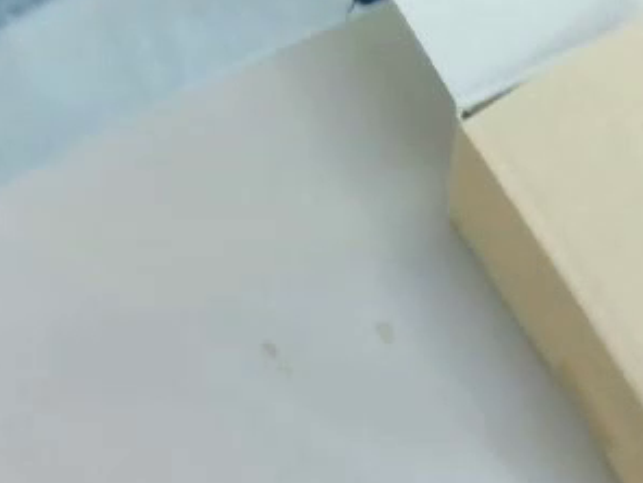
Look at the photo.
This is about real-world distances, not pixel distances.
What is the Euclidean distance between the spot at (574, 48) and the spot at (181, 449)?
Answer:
That's roughly 26.4 centimetres.
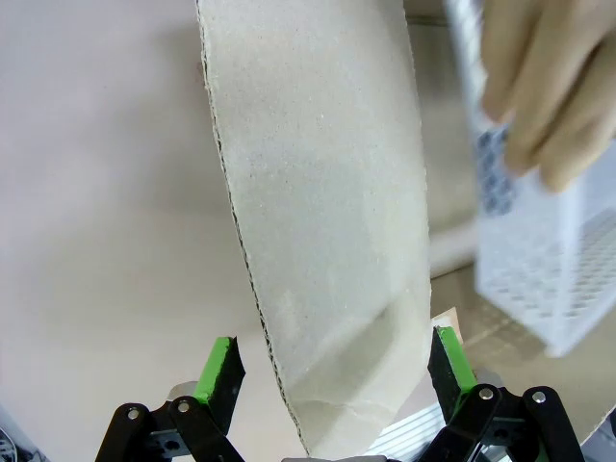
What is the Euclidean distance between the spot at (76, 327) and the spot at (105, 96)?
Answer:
That's roughly 18.8 centimetres.
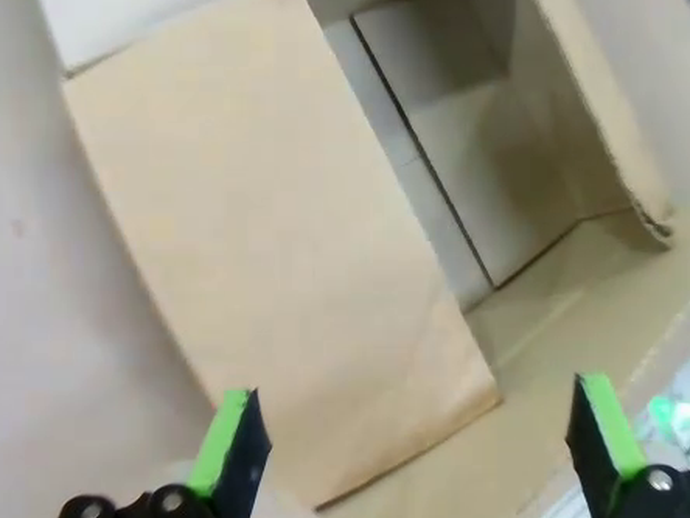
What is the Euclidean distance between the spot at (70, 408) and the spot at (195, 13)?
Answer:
That's roughly 24.6 centimetres.
